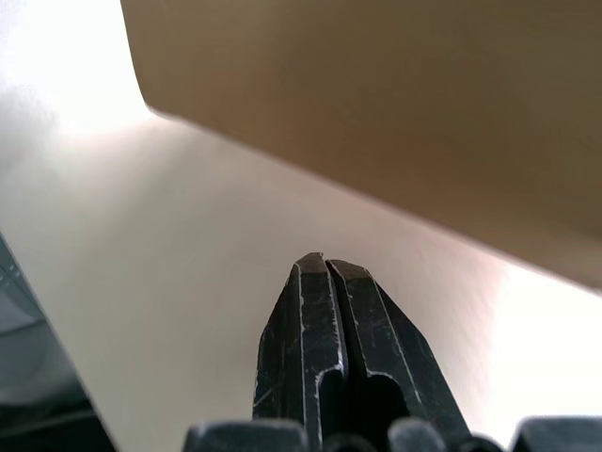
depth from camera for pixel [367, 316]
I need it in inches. Roughly 2.6 inches.
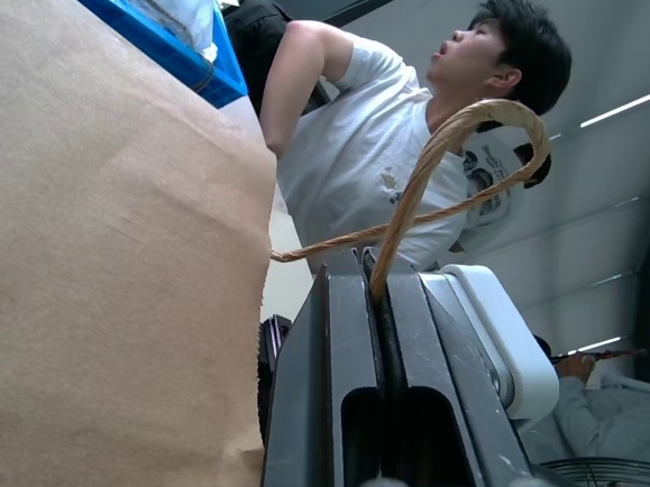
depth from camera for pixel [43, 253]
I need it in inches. Roughly 4.2 inches.
